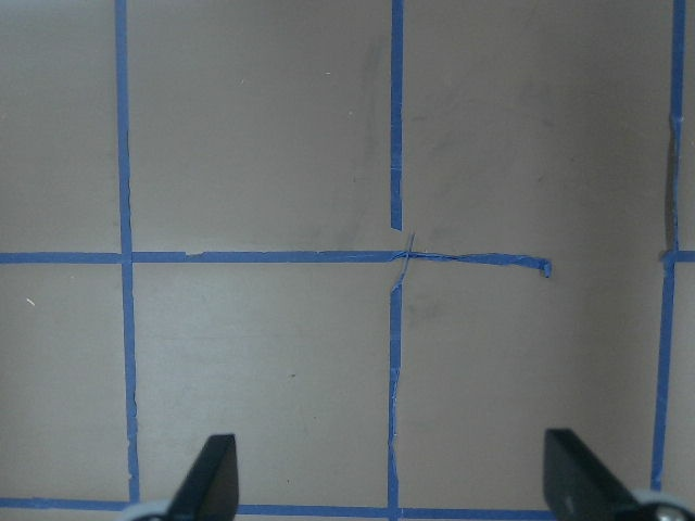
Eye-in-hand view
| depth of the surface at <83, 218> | 45 cm |
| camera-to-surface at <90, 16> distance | 43 cm |
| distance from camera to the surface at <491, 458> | 46 cm |
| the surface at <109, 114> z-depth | 44 cm |
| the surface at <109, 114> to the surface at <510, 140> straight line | 35 cm |
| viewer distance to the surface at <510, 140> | 43 cm |
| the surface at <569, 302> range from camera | 44 cm |
